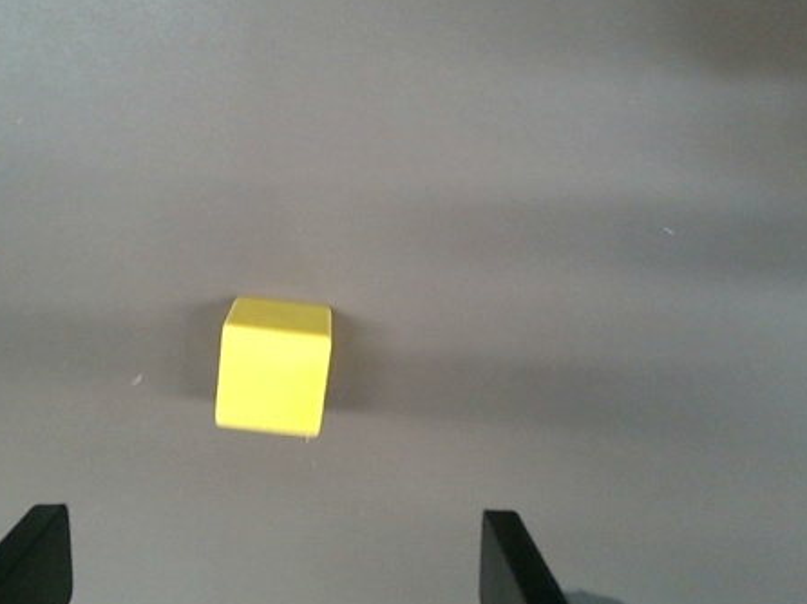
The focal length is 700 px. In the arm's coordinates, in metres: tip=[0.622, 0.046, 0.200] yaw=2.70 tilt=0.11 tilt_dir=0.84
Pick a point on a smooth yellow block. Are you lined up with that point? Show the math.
Smooth yellow block: at (277, 342)
Spot straight below the gripper: (314, 311)
Error right in the image ≈ -0.015 m
Error up in the image ≈ -0.007 m
Image right, in the arm's axes = (cos(yaw), sin(yaw)) = (cos(2.70), sin(2.70)) = (-0.904, 0.427)
Image up, in the arm's axes = (-sin(yaw), cos(yaw)) = (-0.427, -0.904)
Move = error right × image right + error up × image up = -0.015 × (-0.904, 0.427) + (-0.007) × (-0.427, -0.904) = (0.017, 0.000) m
Goal = tip + move = (0.622, 0.046) + (0.017, 0.000) = (0.639, 0.046) m
Length of the move = √(0.017² + 0.000²) = 0.017 m
Lined up (within 0.02 m)? 0.017 < 0.02, so yes
